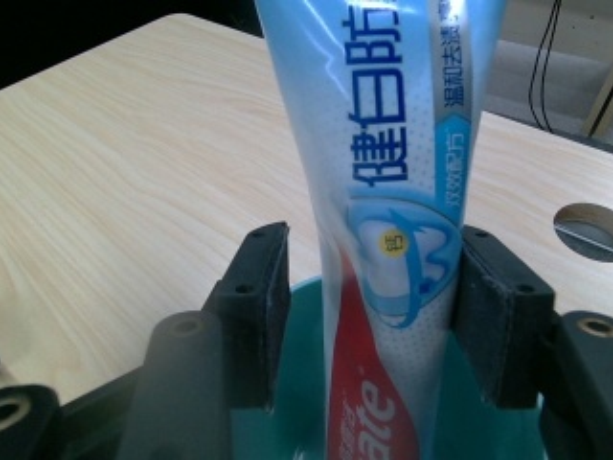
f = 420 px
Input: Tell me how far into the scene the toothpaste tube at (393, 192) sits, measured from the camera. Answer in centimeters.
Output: Relative to the camera, the toothpaste tube at (393, 192) sits at a depth of 7.3cm.
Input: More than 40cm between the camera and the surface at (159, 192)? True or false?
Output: False
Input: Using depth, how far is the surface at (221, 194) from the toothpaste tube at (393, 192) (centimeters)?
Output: Measured in 3D, the distance from the surface at (221, 194) to the toothpaste tube at (393, 192) is 25.6cm.
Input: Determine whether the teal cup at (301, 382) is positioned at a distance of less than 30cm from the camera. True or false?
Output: True
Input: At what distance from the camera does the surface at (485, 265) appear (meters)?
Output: The surface at (485, 265) is at a depth of 0.079m.
